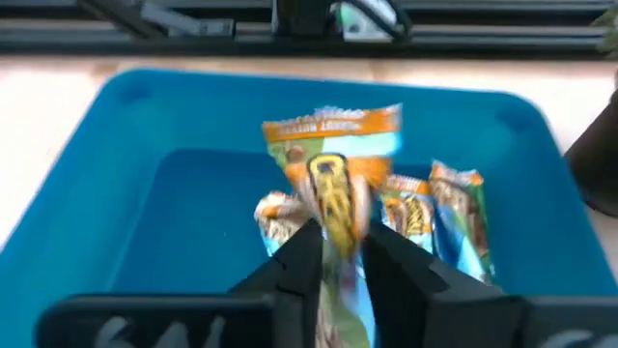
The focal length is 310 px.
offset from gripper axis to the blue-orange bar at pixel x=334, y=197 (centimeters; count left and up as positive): (+0.3, +1.1)
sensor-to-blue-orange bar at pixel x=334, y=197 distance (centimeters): 10.6
